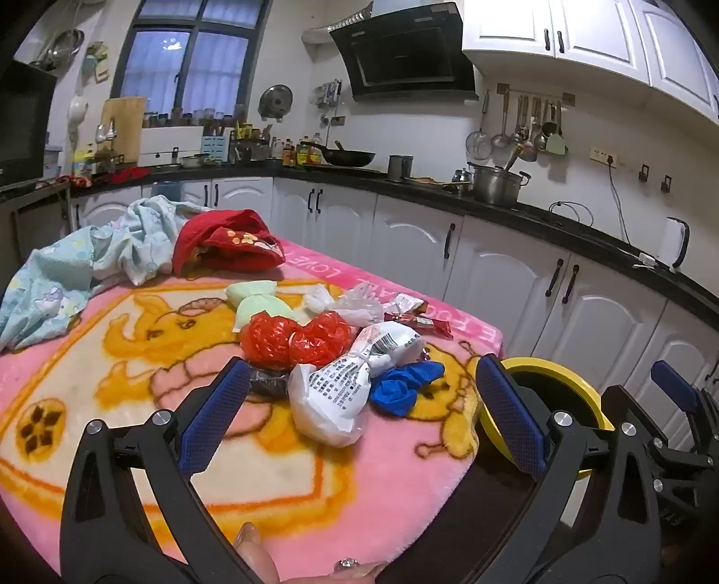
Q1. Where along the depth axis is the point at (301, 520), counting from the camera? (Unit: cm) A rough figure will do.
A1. 14 centimeters

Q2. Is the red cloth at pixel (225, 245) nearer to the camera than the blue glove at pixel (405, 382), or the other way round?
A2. The blue glove

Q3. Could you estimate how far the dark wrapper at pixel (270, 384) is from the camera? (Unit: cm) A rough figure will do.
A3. 25 centimeters

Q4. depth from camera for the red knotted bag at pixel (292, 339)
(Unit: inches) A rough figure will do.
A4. 10 inches

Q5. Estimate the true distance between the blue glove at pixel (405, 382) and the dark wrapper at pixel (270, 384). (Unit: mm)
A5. 136 millimeters

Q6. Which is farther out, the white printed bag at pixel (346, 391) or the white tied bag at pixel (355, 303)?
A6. The white tied bag

